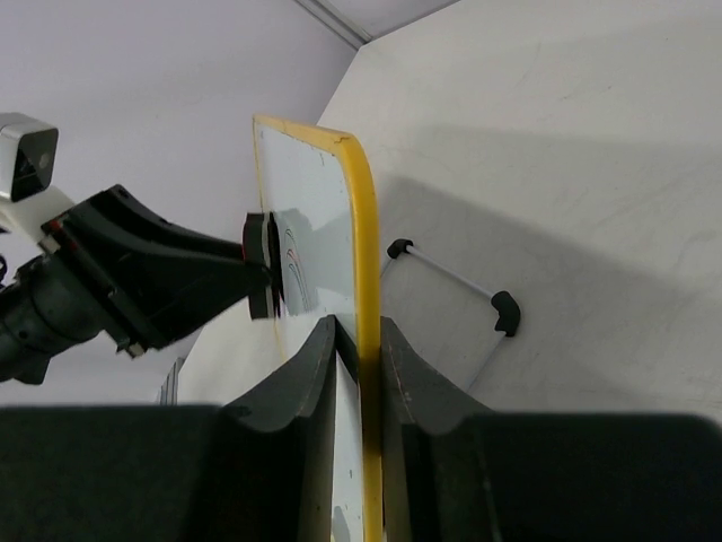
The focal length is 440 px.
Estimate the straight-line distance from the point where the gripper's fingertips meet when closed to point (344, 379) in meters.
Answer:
0.019

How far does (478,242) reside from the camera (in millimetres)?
288

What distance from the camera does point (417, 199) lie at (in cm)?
37.9

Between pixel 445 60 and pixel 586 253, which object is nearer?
pixel 586 253

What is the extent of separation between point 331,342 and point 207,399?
1.912 ft

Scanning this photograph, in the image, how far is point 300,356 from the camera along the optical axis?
4.17 inches

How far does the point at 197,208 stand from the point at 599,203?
745 millimetres

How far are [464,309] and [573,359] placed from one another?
0.082 m

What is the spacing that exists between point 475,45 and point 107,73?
613 millimetres

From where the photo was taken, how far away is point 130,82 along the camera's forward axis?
0.726 meters

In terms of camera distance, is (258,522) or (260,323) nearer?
(258,522)

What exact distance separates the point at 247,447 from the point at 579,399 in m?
0.184

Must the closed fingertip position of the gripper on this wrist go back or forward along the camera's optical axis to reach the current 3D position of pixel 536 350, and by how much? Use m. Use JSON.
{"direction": "forward", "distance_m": 0.068}

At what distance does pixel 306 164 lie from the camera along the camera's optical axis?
0.523 feet

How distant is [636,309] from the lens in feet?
0.605

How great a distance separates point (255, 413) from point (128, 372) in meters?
0.950

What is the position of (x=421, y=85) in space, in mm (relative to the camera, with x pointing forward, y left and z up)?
(478, -64, 209)

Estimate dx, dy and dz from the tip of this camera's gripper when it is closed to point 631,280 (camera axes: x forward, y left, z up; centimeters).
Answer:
(4.3, -12.0, 1.6)

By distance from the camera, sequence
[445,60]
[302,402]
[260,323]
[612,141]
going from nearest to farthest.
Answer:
1. [302,402]
2. [612,141]
3. [445,60]
4. [260,323]

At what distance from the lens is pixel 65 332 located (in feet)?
0.916

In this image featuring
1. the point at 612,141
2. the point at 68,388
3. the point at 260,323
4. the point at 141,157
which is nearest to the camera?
the point at 612,141

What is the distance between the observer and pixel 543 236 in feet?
0.803

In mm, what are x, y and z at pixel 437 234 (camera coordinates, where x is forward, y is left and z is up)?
(332, -56, 32)

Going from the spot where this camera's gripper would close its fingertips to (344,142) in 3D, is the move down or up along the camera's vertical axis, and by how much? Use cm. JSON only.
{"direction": "up", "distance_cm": 5.2}

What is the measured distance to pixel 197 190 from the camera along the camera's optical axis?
81.4cm

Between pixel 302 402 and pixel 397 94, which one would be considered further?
pixel 397 94

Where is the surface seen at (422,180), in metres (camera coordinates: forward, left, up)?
(0.386, -0.053, 0.085)
